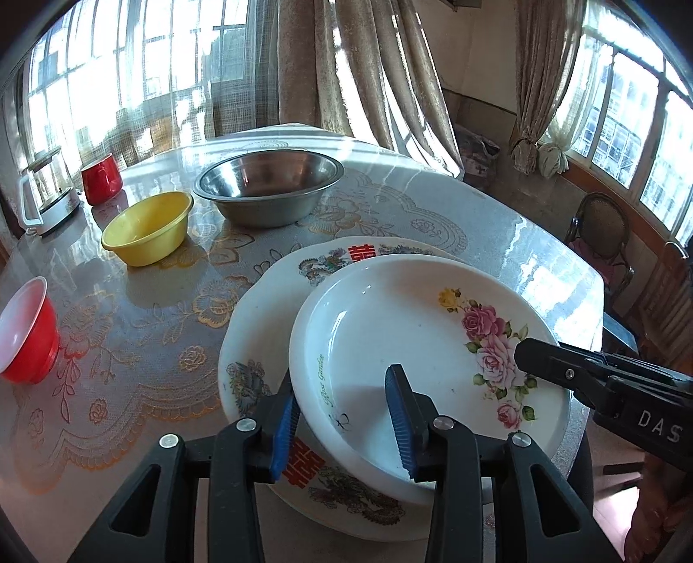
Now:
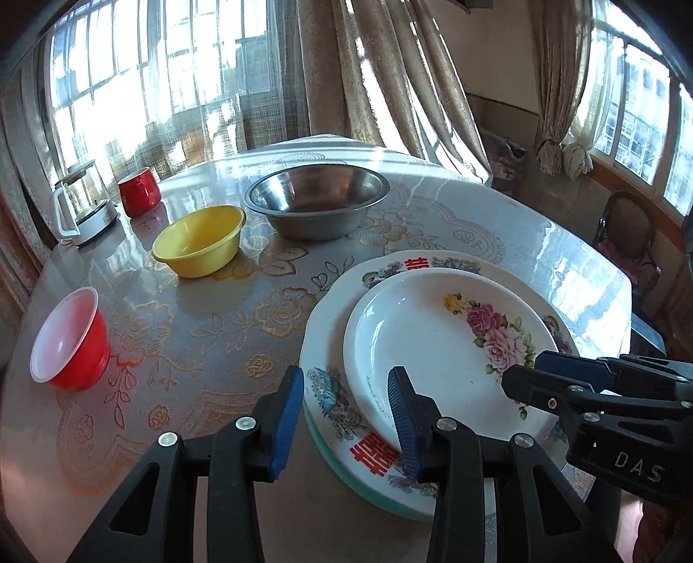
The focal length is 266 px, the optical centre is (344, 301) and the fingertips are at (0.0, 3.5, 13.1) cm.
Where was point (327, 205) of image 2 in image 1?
[278, 191]
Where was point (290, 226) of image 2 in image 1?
[237, 212]
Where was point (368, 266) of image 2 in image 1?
[307, 253]
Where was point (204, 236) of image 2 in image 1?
[153, 223]
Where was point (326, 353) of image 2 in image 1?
[251, 346]
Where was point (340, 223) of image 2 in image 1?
[289, 209]
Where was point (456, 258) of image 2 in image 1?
[407, 246]
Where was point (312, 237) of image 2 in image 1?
[260, 224]
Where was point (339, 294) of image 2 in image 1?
[272, 283]
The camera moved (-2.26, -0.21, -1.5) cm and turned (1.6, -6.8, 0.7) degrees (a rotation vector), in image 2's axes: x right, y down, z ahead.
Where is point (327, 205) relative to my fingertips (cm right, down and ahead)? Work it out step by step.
Match in image 1: (278, 191)
Lens distortion: too large to triangulate
Depth ≈ 34.0 cm
Right of the camera ≈ -2.2 cm
Down from the camera ≈ -12.9 cm
Offset = (right, down, depth) − fingertips = (-2.2, -12.9, 34.0) − (0.0, 3.5, 13.1) = (-2.2, -16.4, 20.9) cm
Would the fingertips close on that exact spot? no
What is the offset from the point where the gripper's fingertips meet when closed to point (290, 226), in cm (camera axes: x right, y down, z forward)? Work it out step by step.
Match in image 1: (237, 212)
Lens distortion: too large to triangulate
Depth ≈ 26.5 cm
Right of the camera ≈ -5.6 cm
Down from the camera ≈ -7.9 cm
Offset = (right, down, depth) − fingertips = (-5.6, -7.9, 26.5) − (0.0, 3.5, 13.1) = (-5.6, -11.4, 13.4) cm
Would the fingertips close on that exact spot? no
